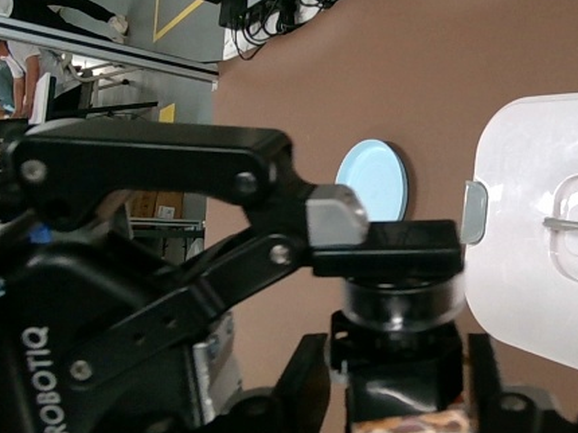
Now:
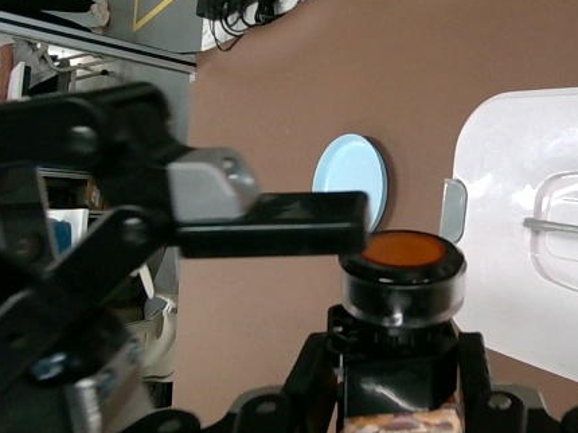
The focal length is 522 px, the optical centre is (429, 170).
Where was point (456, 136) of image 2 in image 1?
[476, 140]
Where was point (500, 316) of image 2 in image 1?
[521, 313]
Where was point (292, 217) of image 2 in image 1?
moved
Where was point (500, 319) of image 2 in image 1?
[521, 316]
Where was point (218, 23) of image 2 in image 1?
[240, 33]
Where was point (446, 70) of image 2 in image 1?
[465, 76]
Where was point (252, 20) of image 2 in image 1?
[273, 30]
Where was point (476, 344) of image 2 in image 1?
on the gripper
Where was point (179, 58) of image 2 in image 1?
[202, 67]
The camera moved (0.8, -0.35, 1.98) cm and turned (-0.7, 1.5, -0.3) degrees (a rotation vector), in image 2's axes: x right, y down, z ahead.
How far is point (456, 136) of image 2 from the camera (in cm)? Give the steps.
In image 1: (476, 140)
Lens distortion: small
With the camera's turn undone = (476, 140) rotated by (0.7, -1.5, 0.3) degrees = (462, 134)
Disparity in x = 462 - 456 = 6 px, too small to triangulate
Depth by eye ≈ 73.0 cm
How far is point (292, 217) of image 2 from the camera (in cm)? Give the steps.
In image 1: it moved, so can't triangulate
Depth by eye ≈ 14.2 cm
